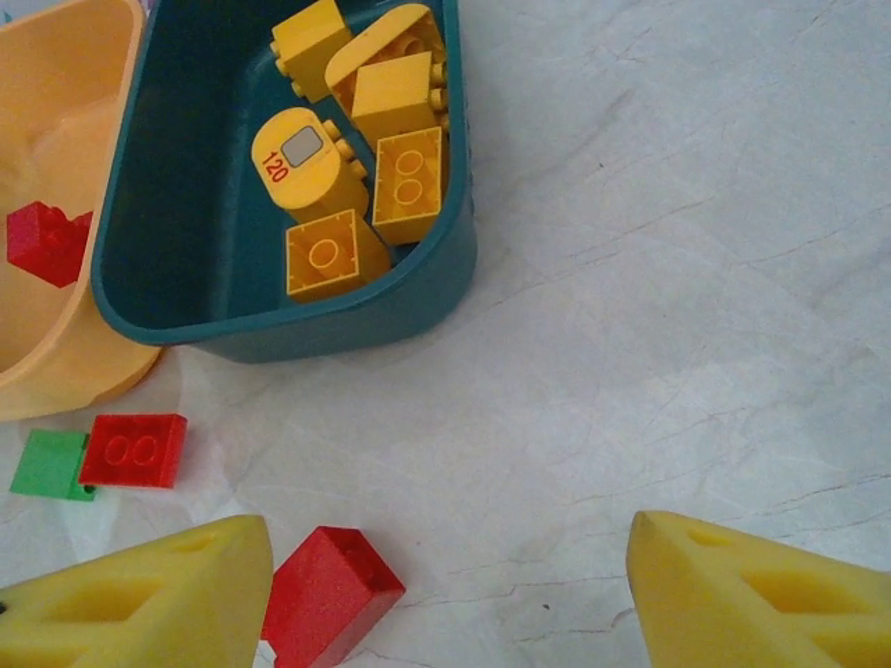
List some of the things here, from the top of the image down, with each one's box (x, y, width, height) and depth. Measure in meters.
- yellow toy block: [270, 0, 82, 103], 0.288 m
- teal plastic bin: [92, 0, 384, 363], 0.274 m
- orange plastic bin: [0, 0, 159, 420], 0.349 m
- yellow toy block: [324, 3, 122, 114], 0.271 m
- yellow toy block: [352, 51, 95, 98], 0.251 m
- yellow toy block: [252, 107, 117, 116], 0.254 m
- yellow toy block: [373, 127, 74, 118], 0.246 m
- red toy block: [7, 202, 85, 86], 0.271 m
- yellow toy block: [287, 210, 103, 93], 0.219 m
- red toy block: [79, 413, 108, 75], 0.245 m
- green toy block: [10, 430, 86, 71], 0.263 m
- red toy block: [262, 526, 143, 142], 0.182 m

